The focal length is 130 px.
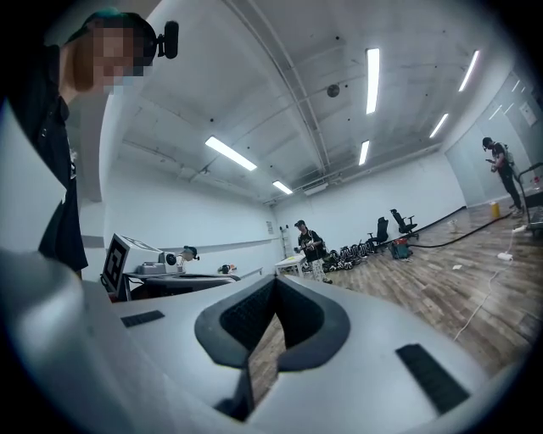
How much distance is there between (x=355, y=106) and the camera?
2.199 metres

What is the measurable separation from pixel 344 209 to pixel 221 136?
4.580 meters

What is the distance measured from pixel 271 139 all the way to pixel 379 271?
3.726 m

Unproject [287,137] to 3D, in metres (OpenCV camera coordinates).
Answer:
(0.270, -1.801, 2.797)

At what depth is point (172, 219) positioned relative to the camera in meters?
2.278

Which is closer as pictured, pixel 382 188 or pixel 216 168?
pixel 216 168

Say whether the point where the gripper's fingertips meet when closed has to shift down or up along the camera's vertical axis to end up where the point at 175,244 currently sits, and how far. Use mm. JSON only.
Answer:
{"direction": "down", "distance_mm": 591}

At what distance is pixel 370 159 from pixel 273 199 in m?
4.078

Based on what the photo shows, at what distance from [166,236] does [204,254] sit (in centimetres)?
94.4

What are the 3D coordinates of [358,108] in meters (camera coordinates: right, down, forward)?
(1.999, -2.529, 2.263)

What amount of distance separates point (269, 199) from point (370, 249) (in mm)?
4189

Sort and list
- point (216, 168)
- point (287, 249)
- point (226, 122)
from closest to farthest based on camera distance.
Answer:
point (226, 122), point (216, 168), point (287, 249)

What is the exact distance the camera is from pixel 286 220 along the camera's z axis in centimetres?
578.1

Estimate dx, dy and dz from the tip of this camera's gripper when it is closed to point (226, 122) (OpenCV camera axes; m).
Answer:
(-0.890, -1.719, 1.876)

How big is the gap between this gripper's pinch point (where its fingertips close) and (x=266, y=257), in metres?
4.827

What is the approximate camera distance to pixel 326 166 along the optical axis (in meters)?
4.492

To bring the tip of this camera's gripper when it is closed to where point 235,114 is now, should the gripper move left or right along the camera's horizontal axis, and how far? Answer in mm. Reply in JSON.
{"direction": "left", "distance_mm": 707}

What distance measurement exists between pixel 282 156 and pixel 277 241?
357.5 cm

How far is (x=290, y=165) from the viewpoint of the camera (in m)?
3.907

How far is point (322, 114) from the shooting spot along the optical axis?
2.390 metres

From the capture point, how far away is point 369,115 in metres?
2.439

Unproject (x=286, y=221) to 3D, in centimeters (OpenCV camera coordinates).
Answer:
(47.7, 38.8, 577.8)

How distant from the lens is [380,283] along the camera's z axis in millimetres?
1637

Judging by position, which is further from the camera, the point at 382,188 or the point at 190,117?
the point at 382,188

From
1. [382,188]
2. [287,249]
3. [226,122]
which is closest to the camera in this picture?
[226,122]

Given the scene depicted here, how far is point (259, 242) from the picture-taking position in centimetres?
454.3

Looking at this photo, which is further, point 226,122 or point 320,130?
point 320,130
